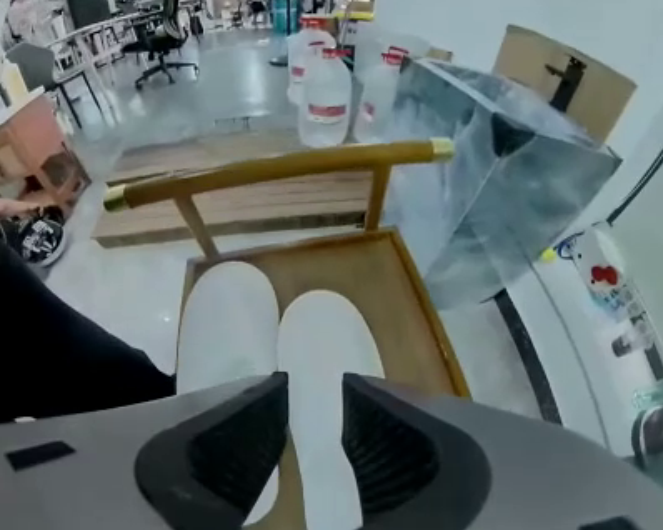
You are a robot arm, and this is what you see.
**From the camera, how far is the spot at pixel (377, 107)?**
119.4 centimetres.

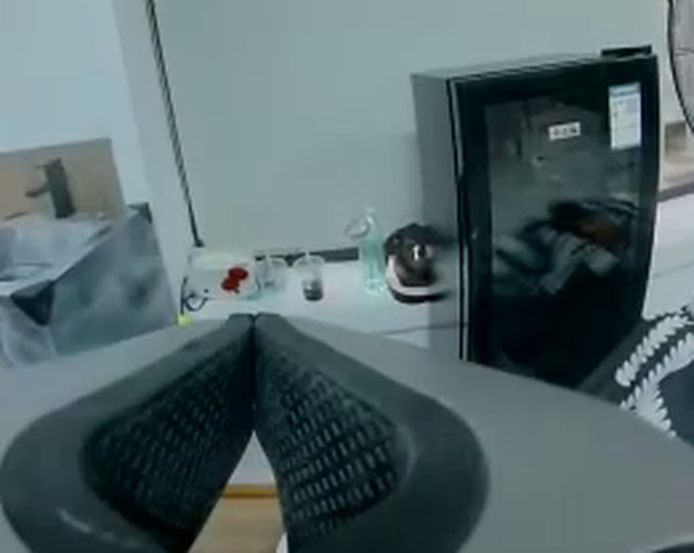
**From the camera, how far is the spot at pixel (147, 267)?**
104.2 centimetres.

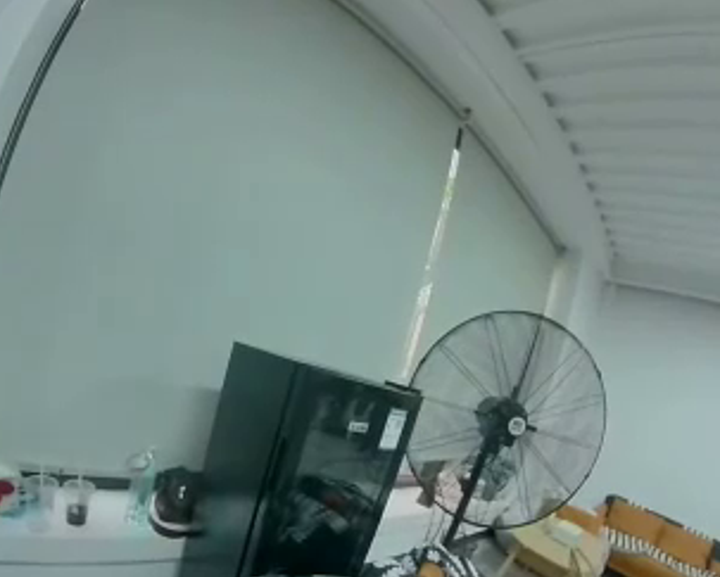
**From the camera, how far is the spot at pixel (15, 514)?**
58.2 centimetres.

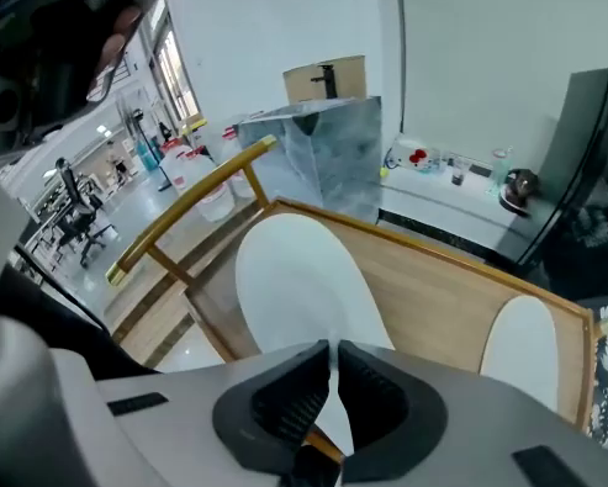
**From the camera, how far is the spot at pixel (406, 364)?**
6.6 centimetres.

